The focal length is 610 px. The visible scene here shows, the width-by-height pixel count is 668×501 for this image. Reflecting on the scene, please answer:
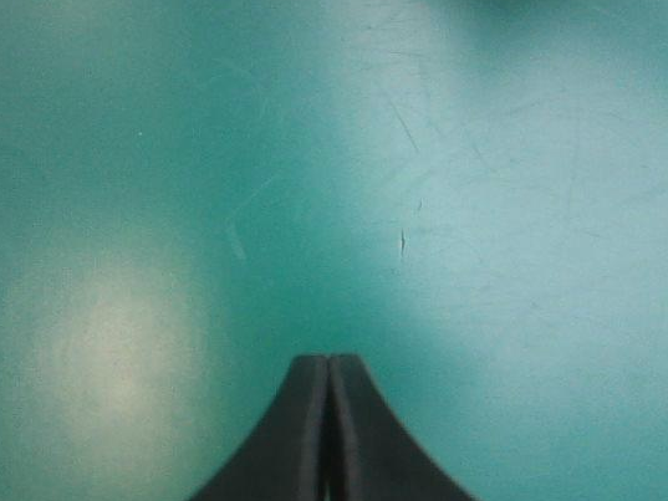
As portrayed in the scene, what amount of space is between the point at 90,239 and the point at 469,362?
0.158 metres

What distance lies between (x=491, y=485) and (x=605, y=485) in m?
0.041

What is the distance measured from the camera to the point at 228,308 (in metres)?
0.243

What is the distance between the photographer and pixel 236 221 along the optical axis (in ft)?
0.799

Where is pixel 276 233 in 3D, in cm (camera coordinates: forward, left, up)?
(24.3, 2.3, 0.7)

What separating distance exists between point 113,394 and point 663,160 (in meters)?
0.230

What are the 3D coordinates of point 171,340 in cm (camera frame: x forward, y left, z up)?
(24.4, 6.5, -3.6)

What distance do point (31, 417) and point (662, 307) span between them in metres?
0.246

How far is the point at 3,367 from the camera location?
0.809 feet

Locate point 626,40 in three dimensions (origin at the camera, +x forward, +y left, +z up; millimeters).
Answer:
(238, -112, 81)

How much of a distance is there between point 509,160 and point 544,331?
0.218 feet

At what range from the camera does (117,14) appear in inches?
9.75

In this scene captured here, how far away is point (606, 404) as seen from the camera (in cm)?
23.4

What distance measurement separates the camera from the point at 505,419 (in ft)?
0.778

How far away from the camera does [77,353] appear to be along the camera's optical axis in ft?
0.805

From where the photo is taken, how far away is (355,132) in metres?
0.244

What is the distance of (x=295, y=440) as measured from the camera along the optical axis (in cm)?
8.5

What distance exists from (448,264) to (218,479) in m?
0.176
